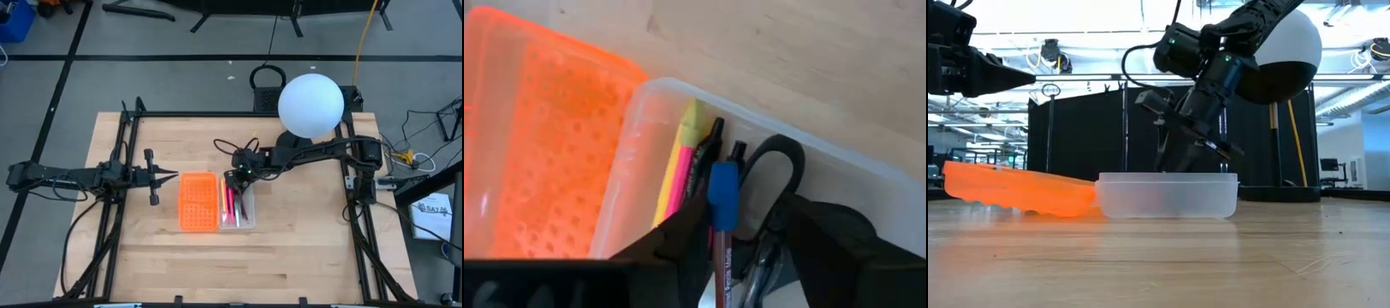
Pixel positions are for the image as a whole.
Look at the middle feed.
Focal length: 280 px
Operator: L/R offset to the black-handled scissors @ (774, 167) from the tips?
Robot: right 1.6 centimetres
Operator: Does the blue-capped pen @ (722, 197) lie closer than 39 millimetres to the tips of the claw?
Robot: yes
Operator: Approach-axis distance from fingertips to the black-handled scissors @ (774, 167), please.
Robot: about 3.0 centimetres
